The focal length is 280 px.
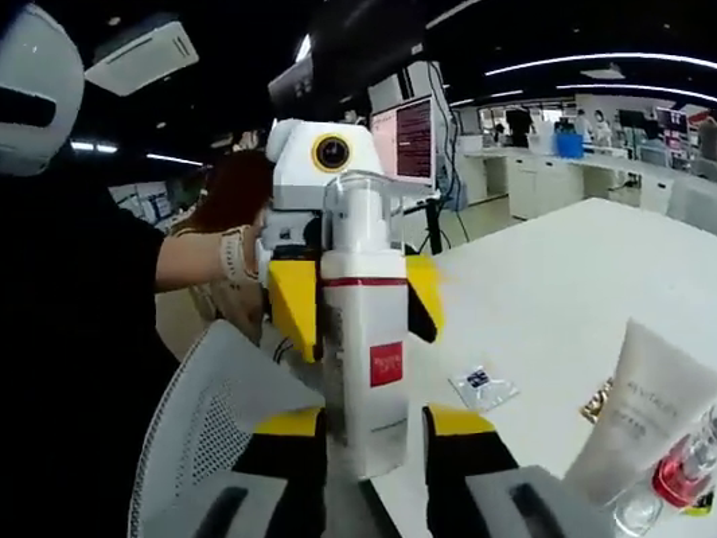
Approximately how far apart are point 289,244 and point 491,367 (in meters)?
0.283

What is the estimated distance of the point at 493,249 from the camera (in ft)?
1.978

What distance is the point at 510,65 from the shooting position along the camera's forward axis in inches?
141.45

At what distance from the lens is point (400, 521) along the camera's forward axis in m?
0.166

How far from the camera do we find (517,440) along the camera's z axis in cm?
20.5

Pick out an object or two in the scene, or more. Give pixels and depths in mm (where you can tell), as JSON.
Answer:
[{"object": "white table", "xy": [541, 295], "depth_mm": 400}, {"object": "pump bottle", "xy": [365, 350], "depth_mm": 92}, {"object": "small red bottle", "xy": [682, 467]}, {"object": "white tube", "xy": [645, 414]}]

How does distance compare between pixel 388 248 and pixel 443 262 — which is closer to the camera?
pixel 388 248

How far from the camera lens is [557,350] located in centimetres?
28.8

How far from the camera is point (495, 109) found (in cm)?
443.4

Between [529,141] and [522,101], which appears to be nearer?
[529,141]

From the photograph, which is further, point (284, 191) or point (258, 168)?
point (258, 168)

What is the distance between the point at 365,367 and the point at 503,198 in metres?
4.163

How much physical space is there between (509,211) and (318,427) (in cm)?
354.1

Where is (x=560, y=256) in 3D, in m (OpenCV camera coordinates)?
(0.429, -0.032, 0.495)

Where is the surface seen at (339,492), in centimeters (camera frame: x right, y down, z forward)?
(-2.2, 21.2, 20.8)

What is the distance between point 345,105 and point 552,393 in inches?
34.41

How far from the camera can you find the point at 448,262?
0.591 m

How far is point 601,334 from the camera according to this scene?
0.276m
